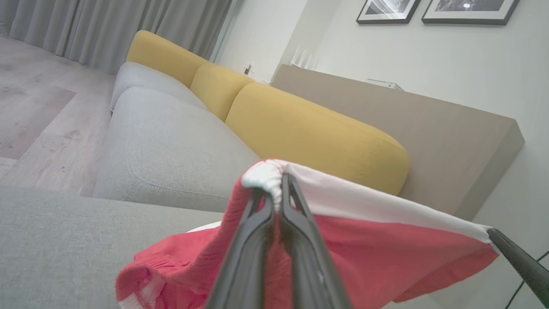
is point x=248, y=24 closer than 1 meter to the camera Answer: no
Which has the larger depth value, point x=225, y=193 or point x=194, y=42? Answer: point x=194, y=42
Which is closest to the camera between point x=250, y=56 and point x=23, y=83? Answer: point x=23, y=83
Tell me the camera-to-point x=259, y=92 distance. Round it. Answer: 1.4 meters
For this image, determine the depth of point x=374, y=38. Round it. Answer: 1.6 meters
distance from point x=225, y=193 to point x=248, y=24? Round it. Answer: 2.6 meters
